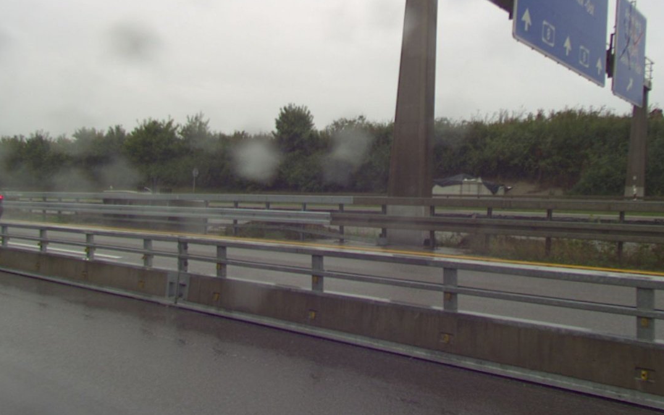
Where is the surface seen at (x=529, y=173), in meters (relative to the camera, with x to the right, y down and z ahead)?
(12.83, -2.20, 40.36)

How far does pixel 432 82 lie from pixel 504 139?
28335 mm

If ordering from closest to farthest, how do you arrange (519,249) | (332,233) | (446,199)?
(519,249)
(446,199)
(332,233)

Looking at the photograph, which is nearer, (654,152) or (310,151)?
(654,152)

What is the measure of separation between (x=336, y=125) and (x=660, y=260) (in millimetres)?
40711

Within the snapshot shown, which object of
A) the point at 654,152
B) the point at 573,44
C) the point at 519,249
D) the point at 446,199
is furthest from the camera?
the point at 654,152

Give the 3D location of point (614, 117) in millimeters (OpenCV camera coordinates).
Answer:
(18607, -5825, 40957)

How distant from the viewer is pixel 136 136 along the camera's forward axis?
2497 inches

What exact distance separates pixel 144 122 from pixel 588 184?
4477 centimetres

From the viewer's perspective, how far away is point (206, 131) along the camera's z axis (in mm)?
61944

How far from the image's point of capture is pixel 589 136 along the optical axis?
122 feet

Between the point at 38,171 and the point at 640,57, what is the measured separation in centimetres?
7098

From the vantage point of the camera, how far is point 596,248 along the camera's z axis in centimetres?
1205

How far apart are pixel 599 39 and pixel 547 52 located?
19.1 ft

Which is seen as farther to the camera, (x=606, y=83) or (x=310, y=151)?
(x=310, y=151)

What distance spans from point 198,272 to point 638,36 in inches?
1041

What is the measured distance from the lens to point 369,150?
46.8 metres

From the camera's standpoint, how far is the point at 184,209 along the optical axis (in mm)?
19074

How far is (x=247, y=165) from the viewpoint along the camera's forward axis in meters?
54.1

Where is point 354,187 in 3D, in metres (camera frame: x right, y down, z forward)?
(1.66, -1.48, 46.89)

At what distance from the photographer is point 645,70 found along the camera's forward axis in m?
30.1

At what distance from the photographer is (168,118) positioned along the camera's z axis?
65317 millimetres

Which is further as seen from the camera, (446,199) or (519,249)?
(446,199)
